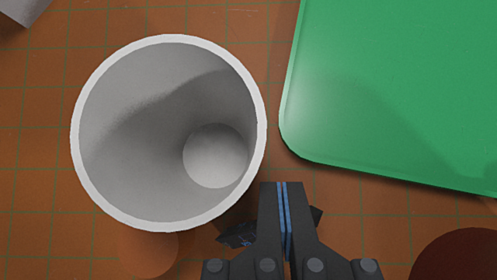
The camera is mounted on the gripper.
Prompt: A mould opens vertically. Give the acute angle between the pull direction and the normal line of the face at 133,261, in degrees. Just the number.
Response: 0

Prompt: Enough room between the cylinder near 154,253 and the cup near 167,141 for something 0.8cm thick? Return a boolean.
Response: true

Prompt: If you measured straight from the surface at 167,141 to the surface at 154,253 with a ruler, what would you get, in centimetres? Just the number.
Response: 6.0

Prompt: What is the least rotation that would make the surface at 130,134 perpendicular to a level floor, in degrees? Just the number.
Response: 6

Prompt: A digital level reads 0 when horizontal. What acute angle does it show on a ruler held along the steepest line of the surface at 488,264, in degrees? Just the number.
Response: 90

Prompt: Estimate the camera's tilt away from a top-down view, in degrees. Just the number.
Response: 9

